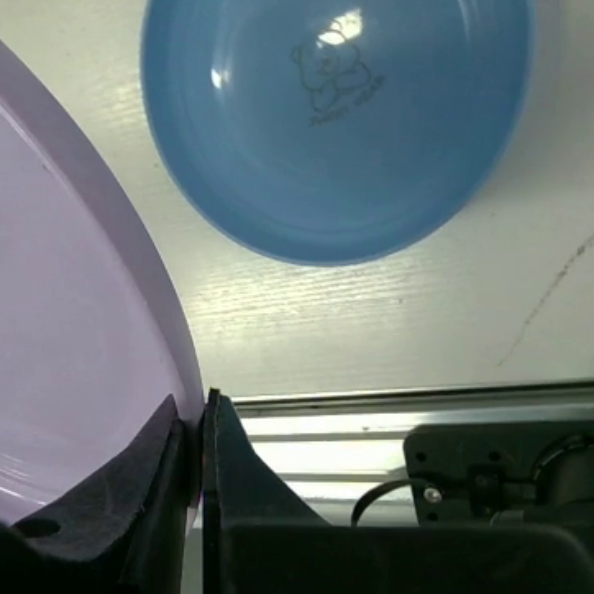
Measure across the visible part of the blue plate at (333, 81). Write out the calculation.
True size ≈ 19.4 cm
Edge pixels: (146, 100), (522, 100)
Apparent size = 522 − 146 = 376 px
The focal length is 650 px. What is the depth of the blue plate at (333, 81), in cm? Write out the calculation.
Depth = focal length × true size / apparent size = 650 × 19.4 / 376 = 33.5 cm
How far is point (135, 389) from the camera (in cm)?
15.8
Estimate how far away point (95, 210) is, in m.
0.104
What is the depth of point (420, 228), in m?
0.322
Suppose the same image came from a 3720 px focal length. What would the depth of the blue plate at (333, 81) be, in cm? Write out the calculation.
Depth = focal length × true size / apparent size = 3720 × 19.4 / 376 = 191.9 cm
